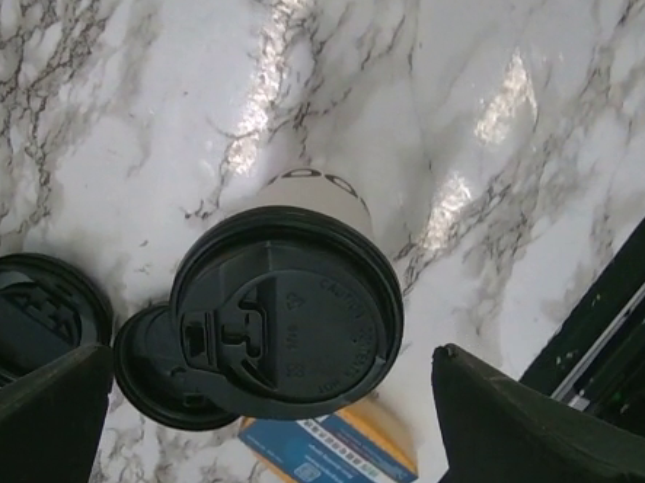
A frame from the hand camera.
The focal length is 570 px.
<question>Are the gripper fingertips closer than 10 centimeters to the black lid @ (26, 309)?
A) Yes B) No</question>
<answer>B</answer>
